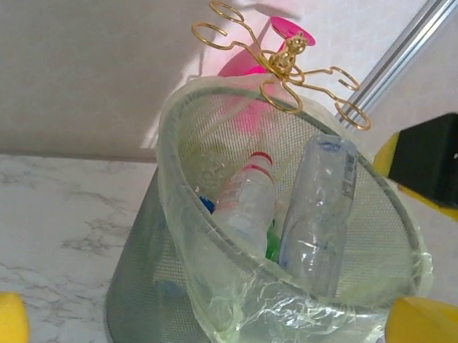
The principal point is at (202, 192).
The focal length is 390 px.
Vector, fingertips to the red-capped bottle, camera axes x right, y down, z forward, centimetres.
(3.5, -1.9, 24.8)

